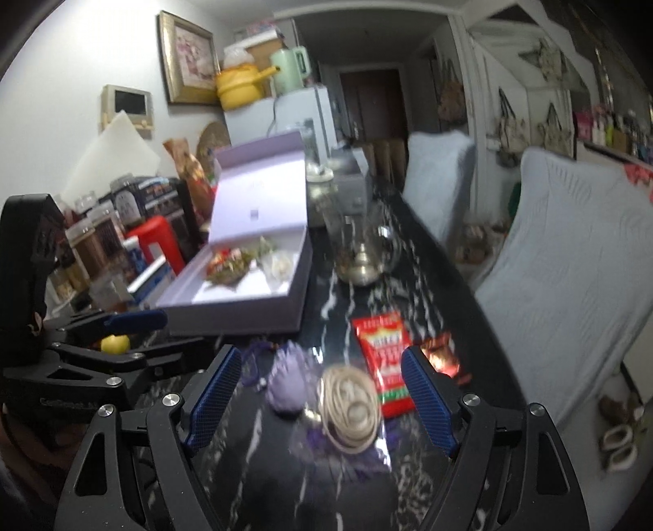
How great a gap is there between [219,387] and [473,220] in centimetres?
212.7

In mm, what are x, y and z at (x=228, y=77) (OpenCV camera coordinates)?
(-421, -912, 812)

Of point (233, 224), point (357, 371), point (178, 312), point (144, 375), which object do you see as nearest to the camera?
point (144, 375)

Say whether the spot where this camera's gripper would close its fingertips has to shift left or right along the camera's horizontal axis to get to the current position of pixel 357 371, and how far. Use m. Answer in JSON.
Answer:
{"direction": "right", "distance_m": 0.034}

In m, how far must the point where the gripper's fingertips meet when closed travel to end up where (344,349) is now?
0.159

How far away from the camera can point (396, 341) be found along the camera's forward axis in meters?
0.261

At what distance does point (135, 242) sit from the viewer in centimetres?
36.8

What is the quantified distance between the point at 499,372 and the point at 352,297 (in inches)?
8.77

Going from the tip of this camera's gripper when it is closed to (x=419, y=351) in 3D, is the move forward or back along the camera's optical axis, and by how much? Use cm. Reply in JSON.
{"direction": "back", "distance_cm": 2.5}

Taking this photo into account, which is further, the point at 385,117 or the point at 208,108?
the point at 385,117

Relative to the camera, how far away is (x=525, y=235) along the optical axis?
1.334 ft

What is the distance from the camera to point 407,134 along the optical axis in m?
3.259

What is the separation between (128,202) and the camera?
37.5 centimetres

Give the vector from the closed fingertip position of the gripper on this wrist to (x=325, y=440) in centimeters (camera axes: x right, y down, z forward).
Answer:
(0.3, 10.5, 5.9)

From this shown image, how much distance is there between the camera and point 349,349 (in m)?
0.279

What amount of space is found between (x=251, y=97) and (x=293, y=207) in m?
0.852

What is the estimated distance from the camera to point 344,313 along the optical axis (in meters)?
0.333

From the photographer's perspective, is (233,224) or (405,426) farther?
(233,224)

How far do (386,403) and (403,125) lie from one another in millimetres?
4046

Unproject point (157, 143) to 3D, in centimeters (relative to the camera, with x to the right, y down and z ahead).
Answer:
(-56.7, -46.8, 64.4)

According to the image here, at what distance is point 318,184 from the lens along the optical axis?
0.526 metres

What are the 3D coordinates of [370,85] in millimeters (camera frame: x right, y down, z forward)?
(738, -2899, 2895)

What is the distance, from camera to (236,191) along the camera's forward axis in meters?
0.532

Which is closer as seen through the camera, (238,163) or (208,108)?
(238,163)

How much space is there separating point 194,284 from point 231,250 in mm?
114

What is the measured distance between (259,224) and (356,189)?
264 mm

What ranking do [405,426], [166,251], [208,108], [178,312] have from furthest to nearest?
[208,108]
[166,251]
[178,312]
[405,426]
